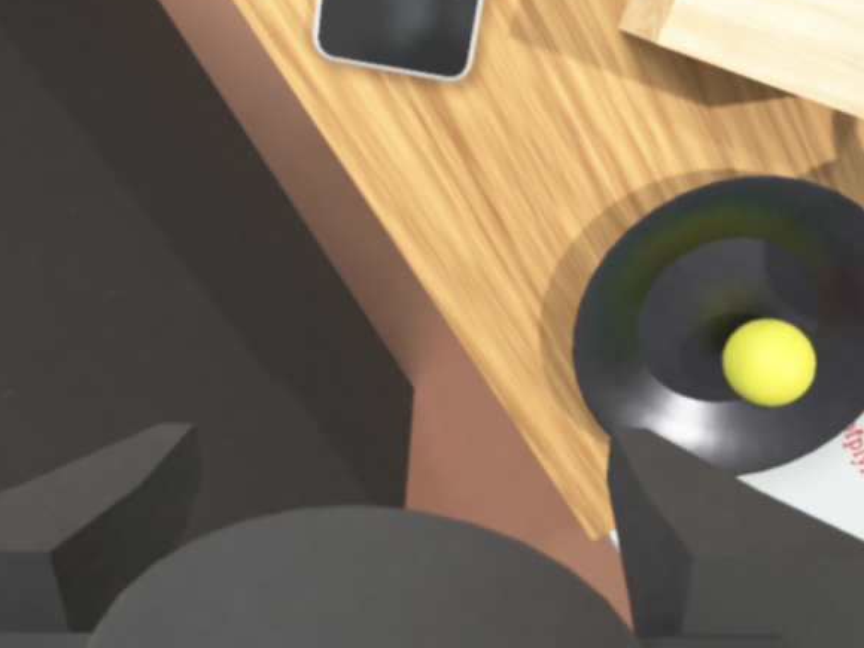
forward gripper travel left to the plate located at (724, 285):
24.9 centimeters.
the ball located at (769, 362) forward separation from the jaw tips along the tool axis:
20.9 centimeters.
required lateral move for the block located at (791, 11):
Right.
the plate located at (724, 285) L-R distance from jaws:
Right by 14.4 centimeters.
